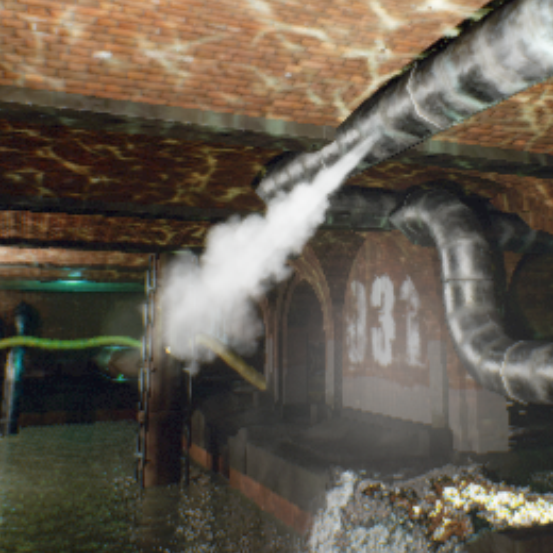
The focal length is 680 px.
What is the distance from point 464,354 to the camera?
301 inches

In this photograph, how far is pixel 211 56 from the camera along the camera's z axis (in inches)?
218

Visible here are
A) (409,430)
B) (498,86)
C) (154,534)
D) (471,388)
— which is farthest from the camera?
(154,534)

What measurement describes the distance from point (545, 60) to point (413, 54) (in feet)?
5.63

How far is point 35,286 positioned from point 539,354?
2613 centimetres

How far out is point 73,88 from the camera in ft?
19.5

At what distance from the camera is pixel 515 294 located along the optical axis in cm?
1900

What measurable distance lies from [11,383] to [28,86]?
82.1 feet

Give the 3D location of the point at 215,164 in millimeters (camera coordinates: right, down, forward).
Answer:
(-822, -1663, 9807)

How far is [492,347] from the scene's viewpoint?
23.9 feet

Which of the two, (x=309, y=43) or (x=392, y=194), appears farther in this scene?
(x=392, y=194)

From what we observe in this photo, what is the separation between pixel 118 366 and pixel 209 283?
169 inches

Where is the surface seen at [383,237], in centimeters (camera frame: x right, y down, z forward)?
(217, -84, 1327)

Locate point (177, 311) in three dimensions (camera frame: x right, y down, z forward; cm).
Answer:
(-247, 75, 1879)

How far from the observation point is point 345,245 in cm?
1649

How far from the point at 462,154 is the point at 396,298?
778 cm

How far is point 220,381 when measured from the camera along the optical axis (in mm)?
26949

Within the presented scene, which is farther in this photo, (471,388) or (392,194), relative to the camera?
(471,388)

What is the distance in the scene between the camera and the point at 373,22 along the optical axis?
5051mm

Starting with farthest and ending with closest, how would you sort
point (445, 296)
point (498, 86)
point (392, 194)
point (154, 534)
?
point (154, 534)
point (392, 194)
point (445, 296)
point (498, 86)

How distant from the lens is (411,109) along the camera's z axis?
5380 millimetres

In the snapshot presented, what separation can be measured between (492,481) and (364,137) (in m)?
7.78

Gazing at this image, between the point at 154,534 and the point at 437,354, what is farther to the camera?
the point at 154,534
